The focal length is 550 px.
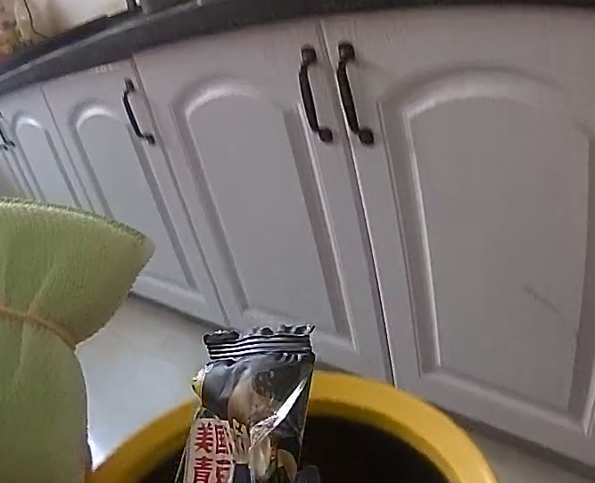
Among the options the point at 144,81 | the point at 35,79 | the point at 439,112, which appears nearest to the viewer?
the point at 439,112

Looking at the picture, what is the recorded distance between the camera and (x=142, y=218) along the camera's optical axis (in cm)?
112.6

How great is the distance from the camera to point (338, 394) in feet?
1.12

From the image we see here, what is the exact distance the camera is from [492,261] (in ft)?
2.02

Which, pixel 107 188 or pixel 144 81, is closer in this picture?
pixel 144 81

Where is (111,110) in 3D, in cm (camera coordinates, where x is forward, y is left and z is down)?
(97.6, 34.3, -25.7)

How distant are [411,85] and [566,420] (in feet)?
1.56

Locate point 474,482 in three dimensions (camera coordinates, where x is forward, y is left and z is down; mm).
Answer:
(259, -96, 124)

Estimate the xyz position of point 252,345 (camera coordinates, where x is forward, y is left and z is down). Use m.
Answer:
(0.150, 0.013, 0.029)

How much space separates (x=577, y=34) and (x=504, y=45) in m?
0.07

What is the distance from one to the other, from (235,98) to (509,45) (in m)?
0.40

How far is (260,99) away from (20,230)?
55.9cm

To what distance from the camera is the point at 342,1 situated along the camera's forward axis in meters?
0.55

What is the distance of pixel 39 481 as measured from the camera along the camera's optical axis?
0.537 ft

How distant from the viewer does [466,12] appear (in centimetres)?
47.8

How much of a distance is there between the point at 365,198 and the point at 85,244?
0.52 metres

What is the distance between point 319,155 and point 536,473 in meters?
0.59

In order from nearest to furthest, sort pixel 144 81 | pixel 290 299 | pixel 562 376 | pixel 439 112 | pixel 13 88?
pixel 439 112 → pixel 562 376 → pixel 144 81 → pixel 290 299 → pixel 13 88

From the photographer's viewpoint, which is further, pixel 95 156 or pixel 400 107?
pixel 95 156

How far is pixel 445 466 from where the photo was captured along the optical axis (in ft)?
0.92

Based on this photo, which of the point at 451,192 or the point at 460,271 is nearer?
the point at 451,192

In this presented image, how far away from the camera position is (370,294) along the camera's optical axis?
79.5 centimetres

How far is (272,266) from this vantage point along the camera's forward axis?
917 millimetres
